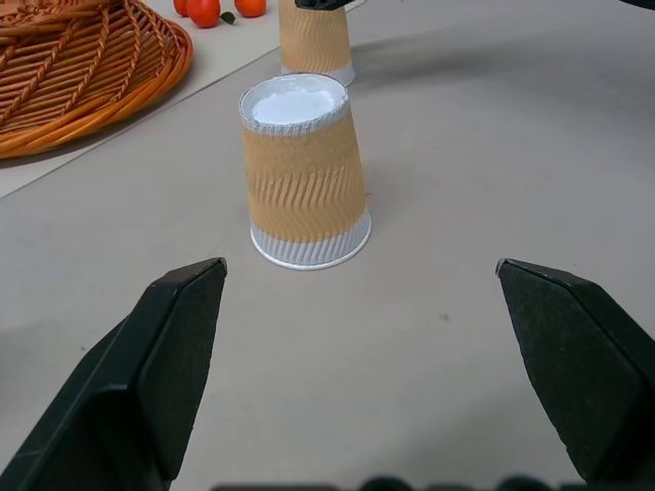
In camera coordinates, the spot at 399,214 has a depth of 24.7 centimeters.
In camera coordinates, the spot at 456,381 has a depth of 17.2 centimeters.
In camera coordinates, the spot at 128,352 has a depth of 6.2 centimeters.
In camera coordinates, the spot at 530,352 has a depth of 8.8 centimeters.
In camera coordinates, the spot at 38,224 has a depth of 26.5 centimeters.
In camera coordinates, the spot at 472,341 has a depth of 18.5 centimeters.
